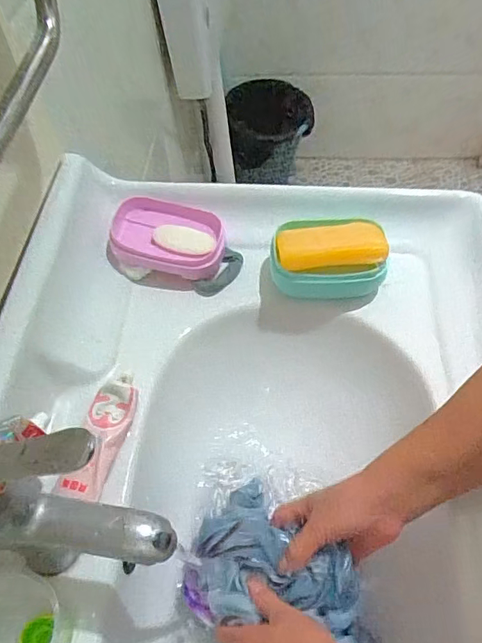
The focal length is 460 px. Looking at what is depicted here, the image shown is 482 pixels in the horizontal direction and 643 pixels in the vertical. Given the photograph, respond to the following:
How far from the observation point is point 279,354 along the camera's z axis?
51.8 cm

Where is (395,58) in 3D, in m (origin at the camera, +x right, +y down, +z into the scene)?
(0.454, -0.750, 1.493)

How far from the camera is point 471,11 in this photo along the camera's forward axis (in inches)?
55.64

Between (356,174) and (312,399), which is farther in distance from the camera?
(356,174)

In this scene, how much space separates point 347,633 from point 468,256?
407 millimetres

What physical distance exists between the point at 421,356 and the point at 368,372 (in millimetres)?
59

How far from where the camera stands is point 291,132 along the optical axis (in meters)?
1.458

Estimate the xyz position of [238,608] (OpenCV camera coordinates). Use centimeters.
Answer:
(-0.3, 24.5, 36.0)

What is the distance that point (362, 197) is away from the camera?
547mm

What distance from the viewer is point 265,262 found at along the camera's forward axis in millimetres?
540

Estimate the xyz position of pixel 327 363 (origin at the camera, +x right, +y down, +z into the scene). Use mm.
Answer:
(96, 50, 517)

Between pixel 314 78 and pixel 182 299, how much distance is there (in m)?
1.274

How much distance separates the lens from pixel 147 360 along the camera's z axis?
49.5 centimetres

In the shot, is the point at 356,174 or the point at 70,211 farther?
the point at 356,174

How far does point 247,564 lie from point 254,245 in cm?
34.3

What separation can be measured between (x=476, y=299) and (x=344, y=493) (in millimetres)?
270

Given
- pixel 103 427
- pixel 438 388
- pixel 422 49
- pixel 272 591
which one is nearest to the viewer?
pixel 272 591

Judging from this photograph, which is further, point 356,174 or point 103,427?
point 356,174

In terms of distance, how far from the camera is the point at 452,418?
1.125 feet

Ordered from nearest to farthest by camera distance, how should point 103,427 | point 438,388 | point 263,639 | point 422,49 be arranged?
point 263,639 → point 103,427 → point 438,388 → point 422,49

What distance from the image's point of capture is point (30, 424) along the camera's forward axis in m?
0.347

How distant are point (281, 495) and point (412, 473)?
0.190 metres

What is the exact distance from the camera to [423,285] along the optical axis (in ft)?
1.720
